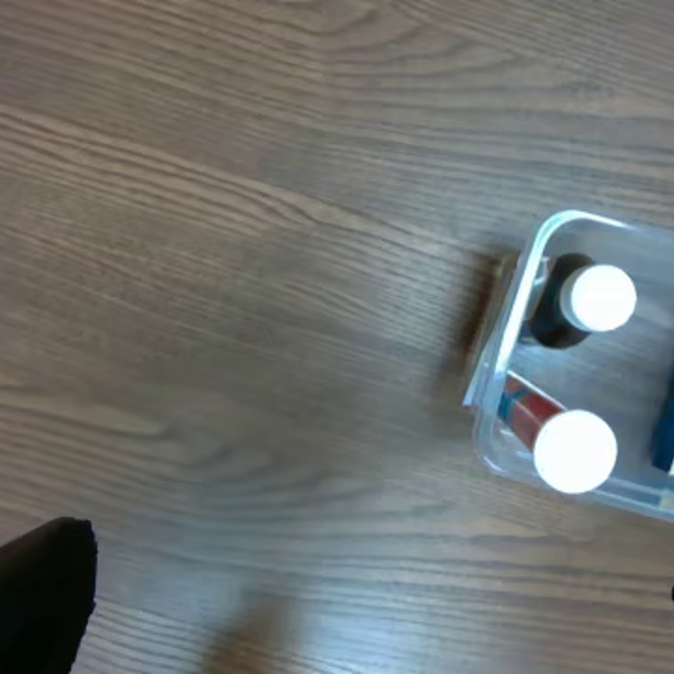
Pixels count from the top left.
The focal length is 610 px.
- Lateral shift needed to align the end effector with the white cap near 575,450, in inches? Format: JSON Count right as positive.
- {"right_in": 3}
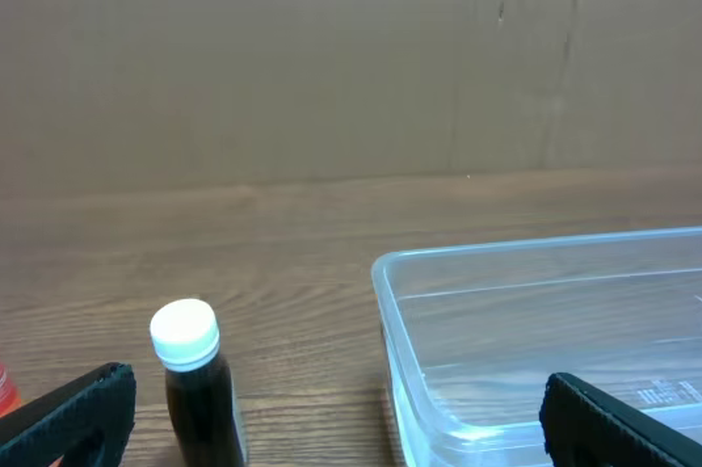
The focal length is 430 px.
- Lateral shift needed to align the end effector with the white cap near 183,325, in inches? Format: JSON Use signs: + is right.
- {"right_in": -3}
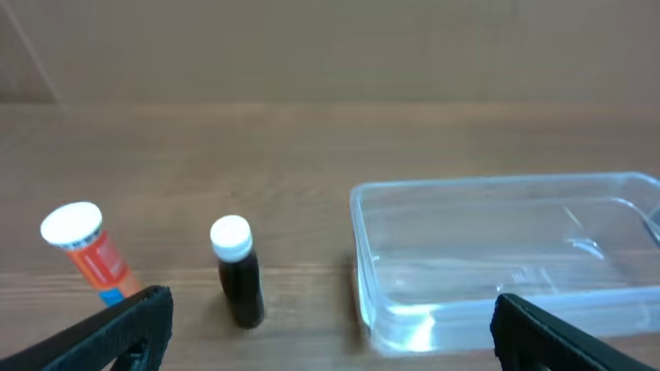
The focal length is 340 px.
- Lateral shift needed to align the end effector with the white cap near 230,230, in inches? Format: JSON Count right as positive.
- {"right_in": -3}
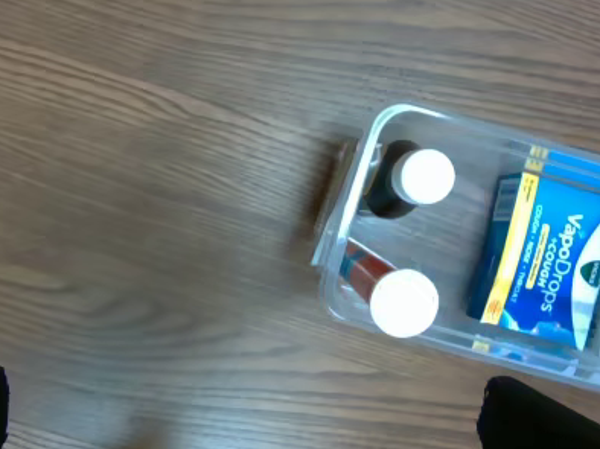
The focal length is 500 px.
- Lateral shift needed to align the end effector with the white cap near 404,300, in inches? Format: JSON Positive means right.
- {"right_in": 3}
